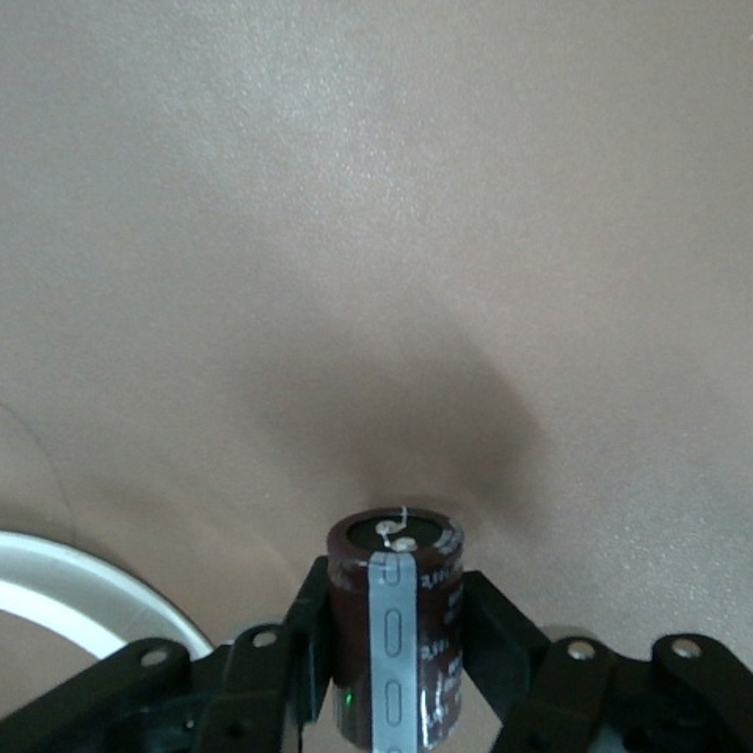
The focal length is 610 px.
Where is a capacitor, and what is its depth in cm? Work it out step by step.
Location: (396, 557)
Endpoints: (336, 629), (460, 629)
Size in pixels = 460 - 336 = 124 px
Physical size ≈ 2.7 cm
Distance = focal length * physical size / size in pixels = 610 * 2.7 / 124 = 13.3 cm
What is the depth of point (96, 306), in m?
0.161
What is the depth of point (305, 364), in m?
0.164
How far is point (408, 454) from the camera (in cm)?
16.8
